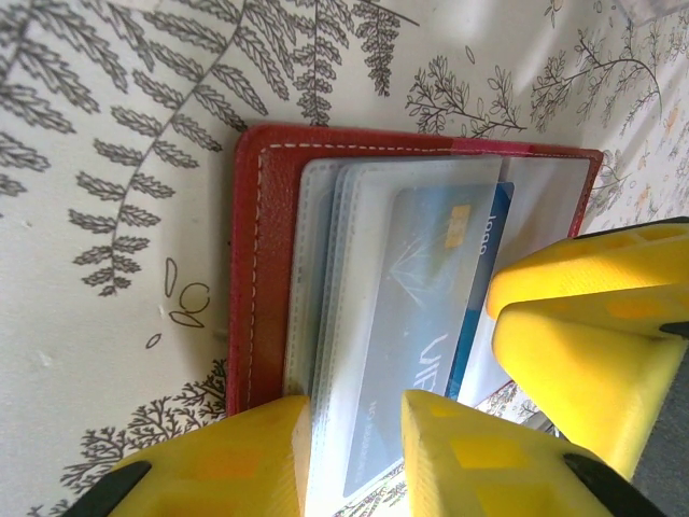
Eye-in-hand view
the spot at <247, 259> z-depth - 0.074 meters.
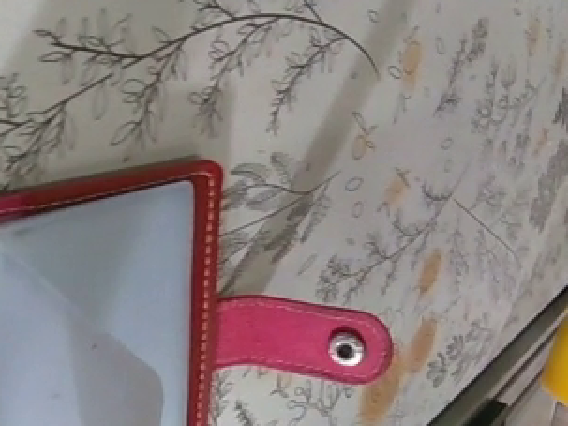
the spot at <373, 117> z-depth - 0.257 meters.
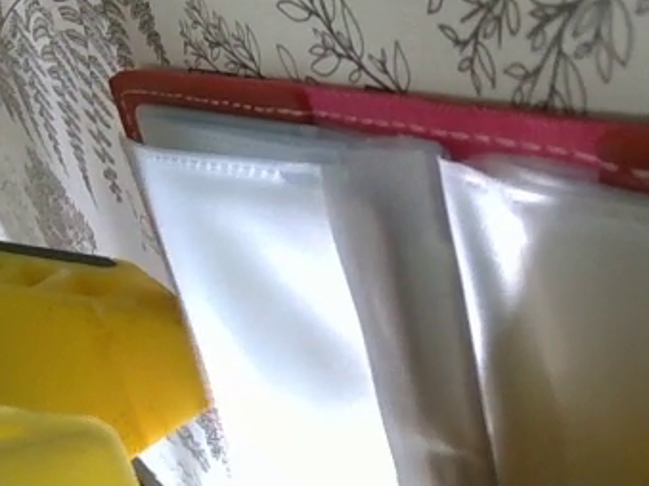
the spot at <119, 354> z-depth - 0.141 meters.
